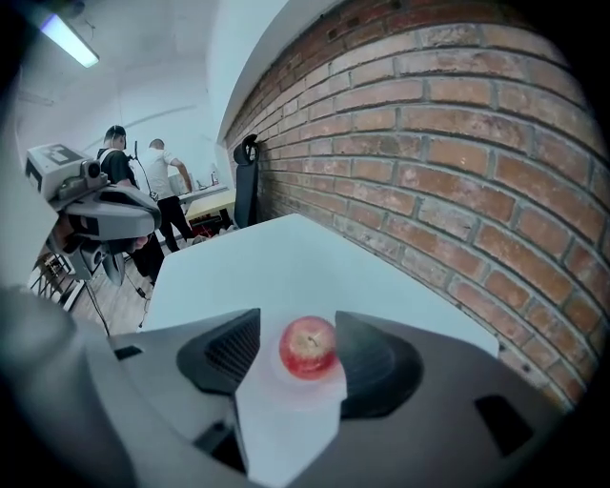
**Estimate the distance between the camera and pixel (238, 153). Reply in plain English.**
Around 77.5 centimetres.

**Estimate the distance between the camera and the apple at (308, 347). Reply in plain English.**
Around 13.6 centimetres.

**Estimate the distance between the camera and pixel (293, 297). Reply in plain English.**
Around 29.1 centimetres.

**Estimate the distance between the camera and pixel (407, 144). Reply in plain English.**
Around 21.1 centimetres.

